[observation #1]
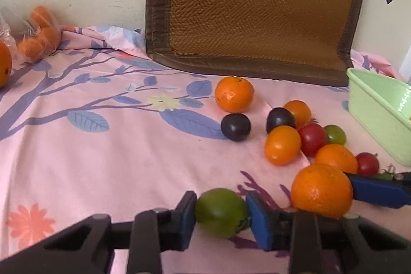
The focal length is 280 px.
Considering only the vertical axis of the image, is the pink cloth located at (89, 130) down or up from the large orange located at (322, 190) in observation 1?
up
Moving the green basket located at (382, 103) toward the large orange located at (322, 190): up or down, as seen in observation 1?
down
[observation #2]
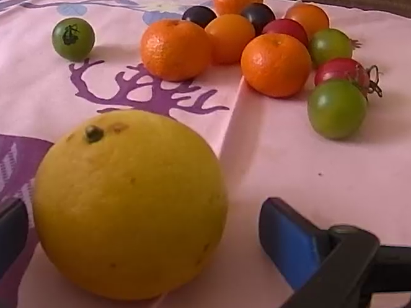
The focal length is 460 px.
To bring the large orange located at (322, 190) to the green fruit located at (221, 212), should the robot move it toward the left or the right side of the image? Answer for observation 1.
left
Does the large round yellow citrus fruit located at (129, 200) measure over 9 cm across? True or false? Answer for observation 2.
false
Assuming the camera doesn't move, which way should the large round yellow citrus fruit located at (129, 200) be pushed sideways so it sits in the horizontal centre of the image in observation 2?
right
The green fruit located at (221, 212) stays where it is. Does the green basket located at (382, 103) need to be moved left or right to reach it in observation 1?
left
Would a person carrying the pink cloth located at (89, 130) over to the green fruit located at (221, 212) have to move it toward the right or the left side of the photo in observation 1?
right
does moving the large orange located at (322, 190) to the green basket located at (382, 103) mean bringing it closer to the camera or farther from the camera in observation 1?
farther
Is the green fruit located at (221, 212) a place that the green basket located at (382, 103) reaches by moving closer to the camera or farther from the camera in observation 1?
closer
